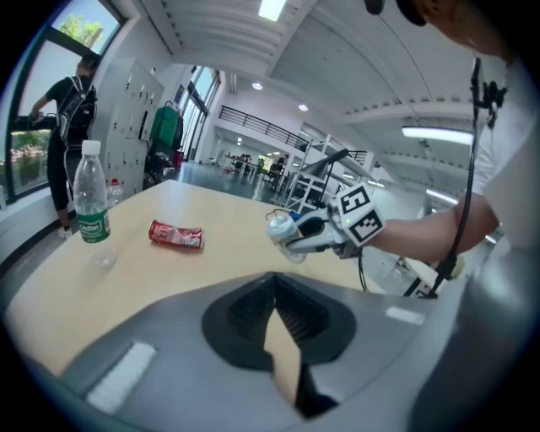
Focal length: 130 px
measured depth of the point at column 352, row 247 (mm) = 224
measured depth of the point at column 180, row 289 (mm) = 187
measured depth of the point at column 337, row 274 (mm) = 408
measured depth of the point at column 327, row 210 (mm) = 265
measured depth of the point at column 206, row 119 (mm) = 4113
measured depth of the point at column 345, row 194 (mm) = 232
